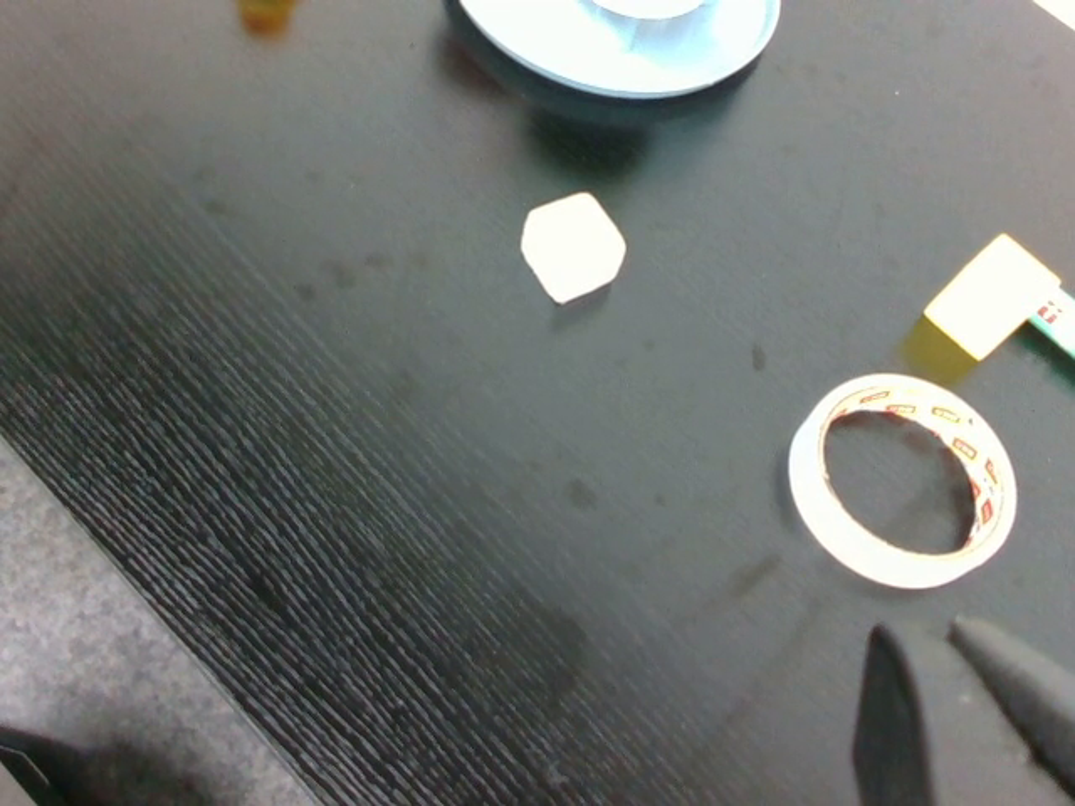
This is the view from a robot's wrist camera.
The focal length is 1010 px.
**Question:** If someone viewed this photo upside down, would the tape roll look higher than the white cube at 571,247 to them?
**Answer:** Yes

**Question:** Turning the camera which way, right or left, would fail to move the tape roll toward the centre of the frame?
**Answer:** Left

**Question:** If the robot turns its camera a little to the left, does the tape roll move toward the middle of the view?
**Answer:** No

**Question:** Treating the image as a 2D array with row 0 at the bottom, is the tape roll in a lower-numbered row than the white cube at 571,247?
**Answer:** Yes

